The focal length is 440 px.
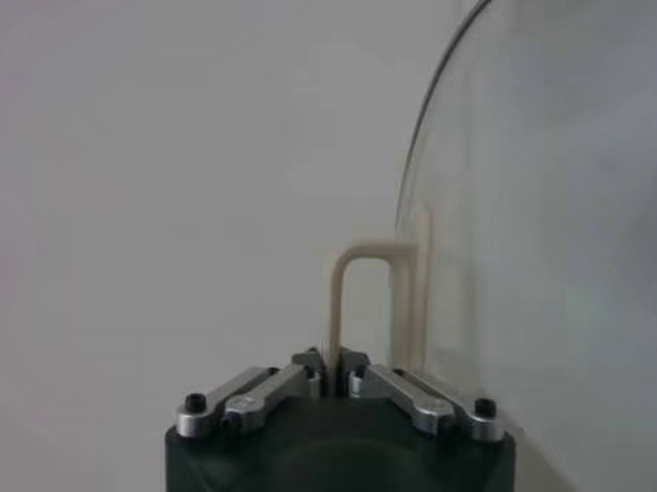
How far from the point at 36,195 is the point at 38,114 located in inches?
4.47

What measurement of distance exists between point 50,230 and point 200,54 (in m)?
0.327

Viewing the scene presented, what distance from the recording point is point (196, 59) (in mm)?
599

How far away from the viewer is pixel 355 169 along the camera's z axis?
60.9 centimetres

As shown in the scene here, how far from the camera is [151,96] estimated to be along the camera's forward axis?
60.2 centimetres

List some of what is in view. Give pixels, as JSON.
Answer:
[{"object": "cover", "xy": [577, 241]}]

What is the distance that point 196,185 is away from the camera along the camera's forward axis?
608 mm

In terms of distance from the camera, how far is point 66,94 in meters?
0.599

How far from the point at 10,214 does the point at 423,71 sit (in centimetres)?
61.2

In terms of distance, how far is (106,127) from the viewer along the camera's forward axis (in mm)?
603

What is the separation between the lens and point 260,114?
0.604 meters

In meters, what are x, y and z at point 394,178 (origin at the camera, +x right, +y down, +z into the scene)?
(0.088, -0.092, 0.610)

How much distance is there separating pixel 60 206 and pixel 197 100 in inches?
9.69

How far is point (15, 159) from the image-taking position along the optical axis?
0.600 metres

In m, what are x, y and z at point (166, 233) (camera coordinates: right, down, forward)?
(-0.228, -0.018, 0.611)
